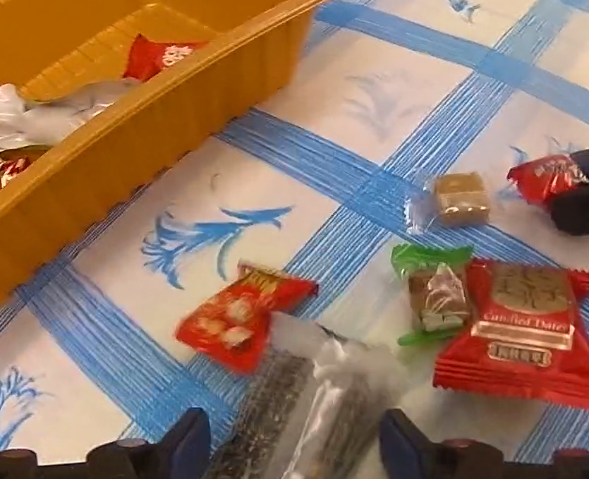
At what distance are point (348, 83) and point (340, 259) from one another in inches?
4.39

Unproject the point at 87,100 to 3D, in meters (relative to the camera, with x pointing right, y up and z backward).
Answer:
(-0.106, 0.073, -0.250)

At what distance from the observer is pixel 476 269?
0.561ft

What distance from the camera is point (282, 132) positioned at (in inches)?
10.01

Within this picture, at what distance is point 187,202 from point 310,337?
0.102 meters

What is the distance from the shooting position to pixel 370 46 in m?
0.288

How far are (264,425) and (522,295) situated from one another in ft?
0.289

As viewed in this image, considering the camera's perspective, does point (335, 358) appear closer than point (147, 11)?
Yes

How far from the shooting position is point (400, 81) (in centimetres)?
26.6

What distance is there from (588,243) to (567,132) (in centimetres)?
6.7

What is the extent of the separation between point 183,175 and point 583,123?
19.9 cm

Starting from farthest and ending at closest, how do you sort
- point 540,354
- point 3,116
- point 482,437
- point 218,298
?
point 3,116 > point 218,298 > point 482,437 > point 540,354

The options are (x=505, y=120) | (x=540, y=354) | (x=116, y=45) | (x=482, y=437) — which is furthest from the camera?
(x=116, y=45)

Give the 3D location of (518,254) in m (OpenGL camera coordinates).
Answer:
(0.089, -0.004, -0.195)

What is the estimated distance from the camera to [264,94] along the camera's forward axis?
266 mm

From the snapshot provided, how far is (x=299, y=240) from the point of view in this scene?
0.215 meters

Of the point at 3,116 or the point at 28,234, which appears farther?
the point at 3,116

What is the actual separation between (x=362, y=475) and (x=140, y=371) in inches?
3.61

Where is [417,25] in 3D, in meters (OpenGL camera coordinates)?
(0.074, 0.131, -0.296)

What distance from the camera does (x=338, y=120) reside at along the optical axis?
25.4cm

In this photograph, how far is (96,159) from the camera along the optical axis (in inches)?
7.94

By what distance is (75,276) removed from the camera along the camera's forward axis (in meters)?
0.221

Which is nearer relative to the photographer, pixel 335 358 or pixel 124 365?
pixel 335 358
